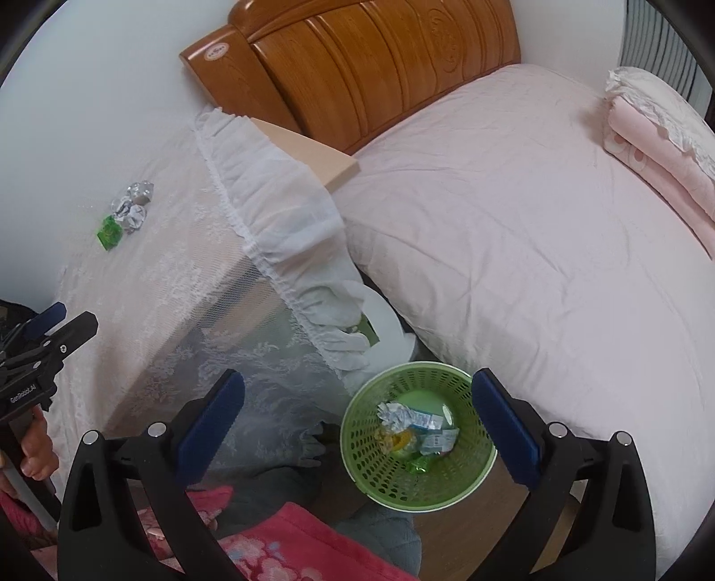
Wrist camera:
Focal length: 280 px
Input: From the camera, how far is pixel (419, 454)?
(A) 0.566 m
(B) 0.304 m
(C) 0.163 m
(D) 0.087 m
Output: A
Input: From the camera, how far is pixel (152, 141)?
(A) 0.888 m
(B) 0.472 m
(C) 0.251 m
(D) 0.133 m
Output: B
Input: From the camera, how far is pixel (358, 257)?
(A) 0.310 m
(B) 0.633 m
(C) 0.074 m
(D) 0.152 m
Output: B
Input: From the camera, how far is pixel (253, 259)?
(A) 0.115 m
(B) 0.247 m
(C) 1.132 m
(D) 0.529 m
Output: B
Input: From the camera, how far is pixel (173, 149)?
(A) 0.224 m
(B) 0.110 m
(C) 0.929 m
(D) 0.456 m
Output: D
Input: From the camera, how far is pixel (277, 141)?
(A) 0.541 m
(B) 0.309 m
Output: B
